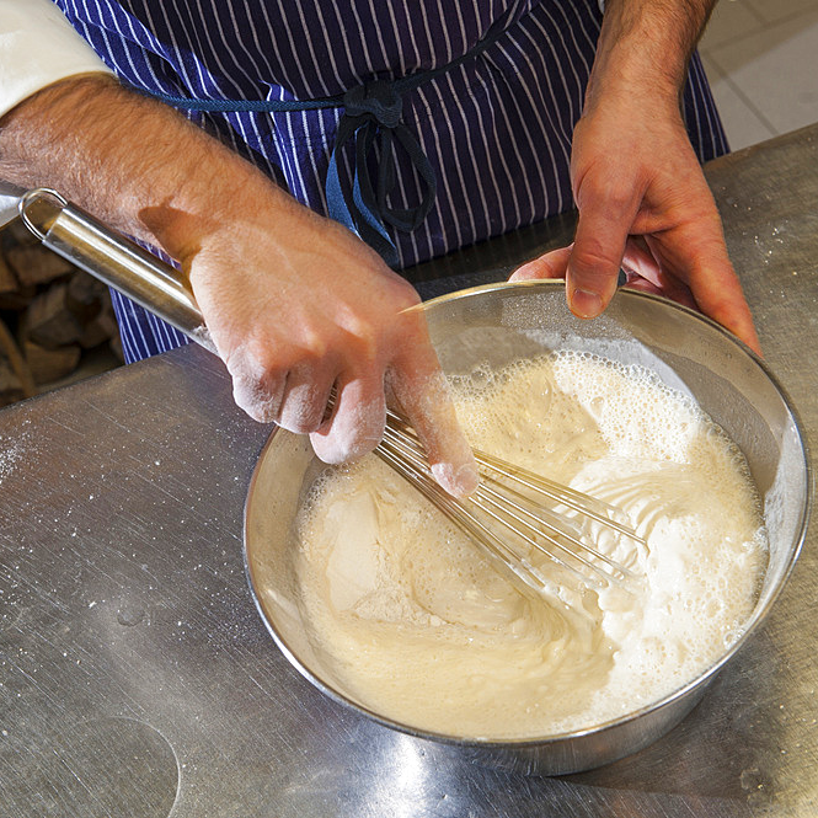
Query: How far into the scene is the bowl rim, counting from the camera? I need it in cm. Just the number.
Result: 66.0
Query: Find the depth of the metal whisk at x=482, y=514. I need it in cm. Just the number.
Result: 80.3
Query: I'd like to know which is nearer the camera: the apron knot at x=378, y=167 or pixel x=662, y=202.
Result: pixel x=662, y=202
Query: Taking depth into account, what's the distance between the bowl rim at x=610, y=722 and the apron knot at x=378, y=167? I need it in cm. Just the number.
Result: 44.0
